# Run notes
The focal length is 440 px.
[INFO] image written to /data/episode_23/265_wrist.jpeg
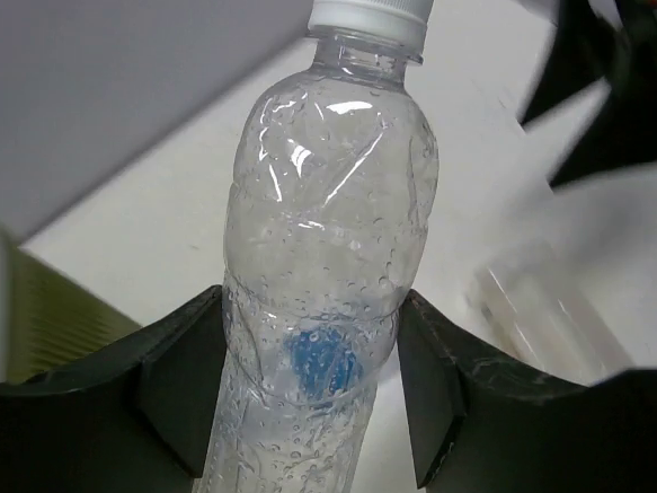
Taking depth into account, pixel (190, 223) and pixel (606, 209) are 500 mm apart.
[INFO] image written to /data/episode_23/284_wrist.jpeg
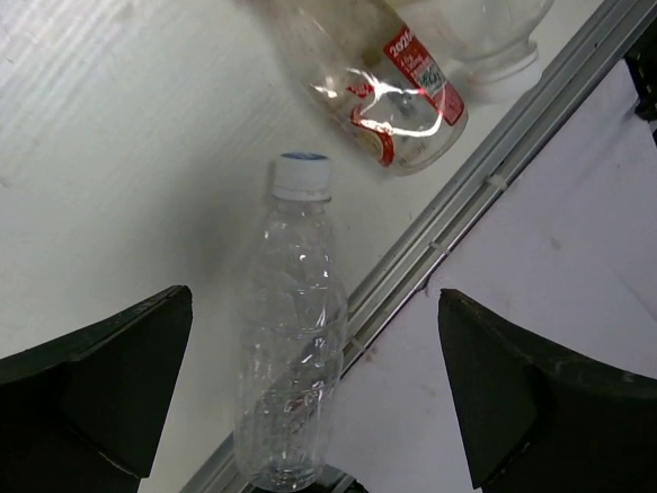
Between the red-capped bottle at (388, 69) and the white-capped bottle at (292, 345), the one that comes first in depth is the red-capped bottle.
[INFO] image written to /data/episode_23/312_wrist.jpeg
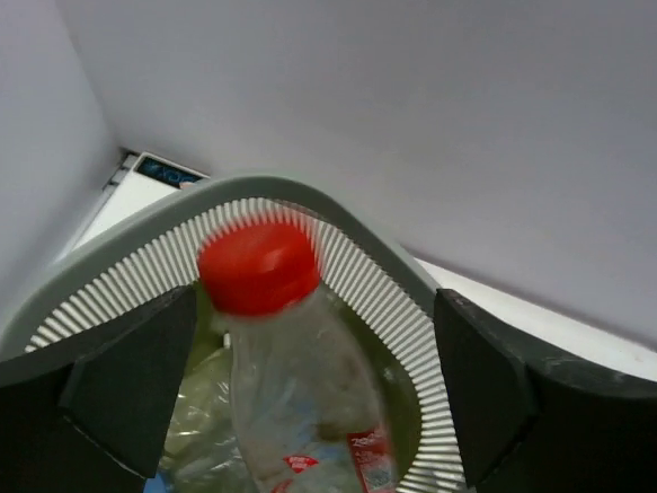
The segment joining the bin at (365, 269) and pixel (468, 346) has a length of 207 mm.
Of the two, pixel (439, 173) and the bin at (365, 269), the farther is pixel (439, 173).
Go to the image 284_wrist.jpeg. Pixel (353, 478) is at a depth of 373 mm.
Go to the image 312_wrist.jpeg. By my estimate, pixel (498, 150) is 434 mm from the camera.
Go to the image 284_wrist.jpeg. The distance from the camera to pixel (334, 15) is 214 mm.
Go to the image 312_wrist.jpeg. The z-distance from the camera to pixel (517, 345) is 92 mm.
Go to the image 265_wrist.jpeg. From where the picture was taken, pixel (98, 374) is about 75 mm away.
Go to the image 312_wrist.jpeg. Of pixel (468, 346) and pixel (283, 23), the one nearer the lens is pixel (468, 346).
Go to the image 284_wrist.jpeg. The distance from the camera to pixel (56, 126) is 219 mm.
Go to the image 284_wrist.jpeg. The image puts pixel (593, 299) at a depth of 408 mm.
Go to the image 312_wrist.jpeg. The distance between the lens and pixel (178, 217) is 297 mm.
